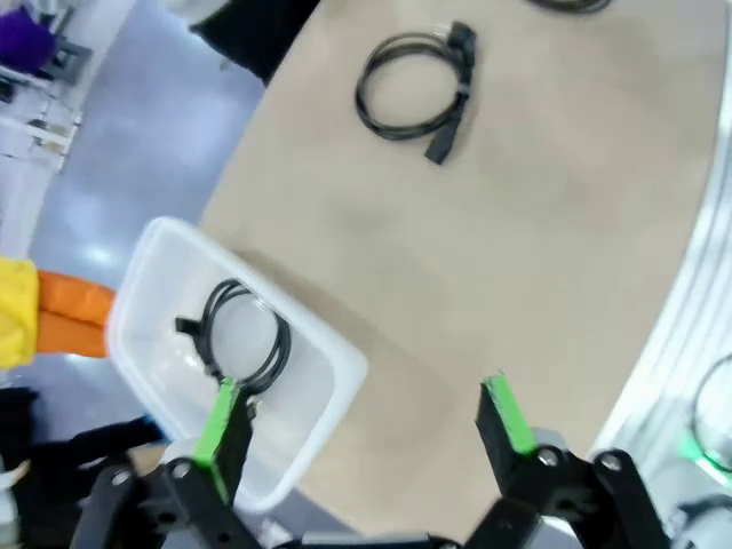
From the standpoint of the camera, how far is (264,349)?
20.69 inches

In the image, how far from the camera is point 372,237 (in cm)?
48.7

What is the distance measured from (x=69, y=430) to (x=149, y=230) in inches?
101.04

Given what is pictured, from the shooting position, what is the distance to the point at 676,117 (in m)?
0.361

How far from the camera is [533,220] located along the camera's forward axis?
1.381 feet

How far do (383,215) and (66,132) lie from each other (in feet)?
10.109

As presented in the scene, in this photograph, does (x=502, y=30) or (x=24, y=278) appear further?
(x=24, y=278)

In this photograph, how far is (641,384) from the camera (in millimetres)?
477

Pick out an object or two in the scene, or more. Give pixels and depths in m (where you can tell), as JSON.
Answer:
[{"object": "clear bin", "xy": [326, 356]}, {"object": "plug-ended coil", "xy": [463, 80], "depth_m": 0.441}]

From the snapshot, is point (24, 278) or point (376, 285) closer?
point (376, 285)

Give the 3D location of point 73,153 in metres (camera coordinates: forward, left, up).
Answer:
(2.333, 2.074, 0.908)

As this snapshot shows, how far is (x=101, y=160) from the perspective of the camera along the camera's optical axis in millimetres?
2164

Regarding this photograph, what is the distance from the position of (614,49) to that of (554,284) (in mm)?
313

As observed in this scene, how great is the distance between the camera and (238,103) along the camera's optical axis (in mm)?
1763

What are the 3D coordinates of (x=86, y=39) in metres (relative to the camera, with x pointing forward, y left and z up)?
(2.384, 2.258, 1.958)

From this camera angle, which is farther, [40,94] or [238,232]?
[40,94]

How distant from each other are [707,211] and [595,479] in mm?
597

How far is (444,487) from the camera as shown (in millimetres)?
429
